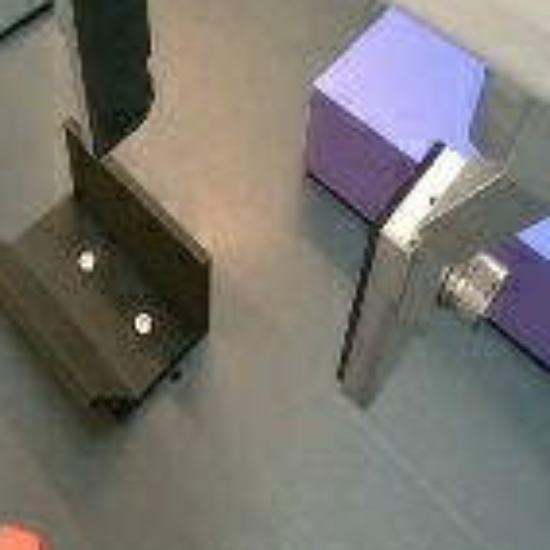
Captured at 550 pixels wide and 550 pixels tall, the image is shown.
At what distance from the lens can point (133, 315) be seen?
0.351 metres

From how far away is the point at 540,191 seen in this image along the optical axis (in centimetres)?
9.3

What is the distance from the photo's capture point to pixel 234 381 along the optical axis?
344mm

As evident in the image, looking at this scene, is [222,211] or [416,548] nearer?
[416,548]

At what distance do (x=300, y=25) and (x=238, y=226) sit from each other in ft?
0.584

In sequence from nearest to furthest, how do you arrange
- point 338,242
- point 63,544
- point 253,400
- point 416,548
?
1. point 63,544
2. point 416,548
3. point 253,400
4. point 338,242

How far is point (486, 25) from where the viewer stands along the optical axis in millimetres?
71

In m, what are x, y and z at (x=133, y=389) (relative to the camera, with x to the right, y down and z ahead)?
(-0.079, 0.048, 0.327)

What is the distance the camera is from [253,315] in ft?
1.207

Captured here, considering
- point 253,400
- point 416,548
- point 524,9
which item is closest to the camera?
point 524,9

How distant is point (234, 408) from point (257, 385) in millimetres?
18

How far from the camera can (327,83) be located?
395 millimetres

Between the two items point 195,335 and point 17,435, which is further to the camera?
point 195,335

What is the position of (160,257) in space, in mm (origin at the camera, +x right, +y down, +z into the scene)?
(-66, -7, 347)

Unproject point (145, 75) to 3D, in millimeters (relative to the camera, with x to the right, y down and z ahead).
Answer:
(-38, -43, 176)

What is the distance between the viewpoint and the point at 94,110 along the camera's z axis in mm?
169

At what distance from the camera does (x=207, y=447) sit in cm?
32.2

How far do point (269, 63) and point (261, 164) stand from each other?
87 millimetres

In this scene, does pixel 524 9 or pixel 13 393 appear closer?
pixel 524 9

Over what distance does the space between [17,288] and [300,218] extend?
7.27 inches

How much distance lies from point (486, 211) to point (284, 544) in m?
0.230

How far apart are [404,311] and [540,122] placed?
37mm

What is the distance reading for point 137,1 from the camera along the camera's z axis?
163mm
